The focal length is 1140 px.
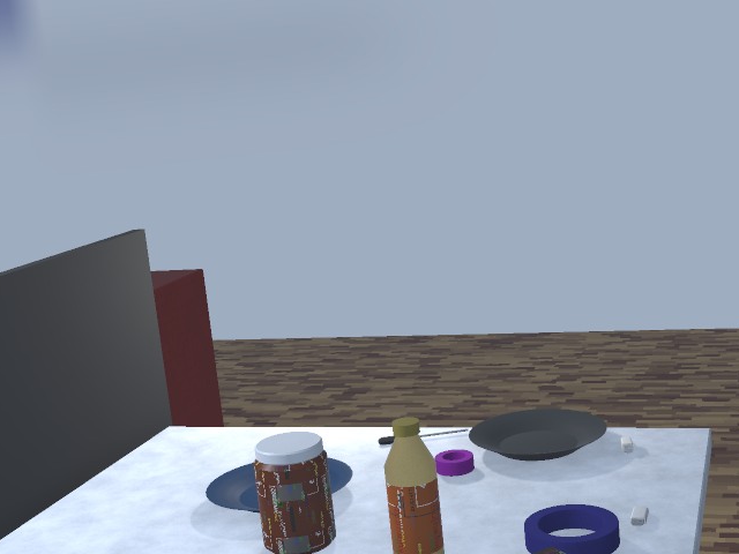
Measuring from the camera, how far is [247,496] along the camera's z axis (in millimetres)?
1523

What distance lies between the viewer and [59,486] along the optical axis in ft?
5.26

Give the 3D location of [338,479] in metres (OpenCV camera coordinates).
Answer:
(-0.041, 0.270, 1.523)

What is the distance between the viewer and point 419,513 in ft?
4.09

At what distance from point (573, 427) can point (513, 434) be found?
0.09 meters

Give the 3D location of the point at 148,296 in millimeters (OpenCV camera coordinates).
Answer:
(-355, 31, 1845)

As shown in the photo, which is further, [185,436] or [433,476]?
[185,436]

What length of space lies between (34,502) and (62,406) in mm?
141

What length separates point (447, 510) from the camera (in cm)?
141.1

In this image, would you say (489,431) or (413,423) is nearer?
(413,423)

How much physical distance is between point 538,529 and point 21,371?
72.1 centimetres

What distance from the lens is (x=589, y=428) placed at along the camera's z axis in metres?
1.61

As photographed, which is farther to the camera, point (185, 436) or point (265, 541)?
point (185, 436)

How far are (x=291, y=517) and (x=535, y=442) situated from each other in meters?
0.44

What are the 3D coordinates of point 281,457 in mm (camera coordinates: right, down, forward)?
(-100, 206, 1303)

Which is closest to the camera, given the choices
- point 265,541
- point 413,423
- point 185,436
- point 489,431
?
point 413,423

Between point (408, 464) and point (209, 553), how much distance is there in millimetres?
291

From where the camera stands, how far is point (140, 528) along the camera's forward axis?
1.47 m

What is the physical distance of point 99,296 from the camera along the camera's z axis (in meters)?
1.72

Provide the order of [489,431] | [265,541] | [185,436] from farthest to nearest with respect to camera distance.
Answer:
[185,436] → [489,431] → [265,541]

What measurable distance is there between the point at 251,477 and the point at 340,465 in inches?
4.92

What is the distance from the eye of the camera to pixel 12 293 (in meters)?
1.52

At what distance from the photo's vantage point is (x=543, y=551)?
1178mm
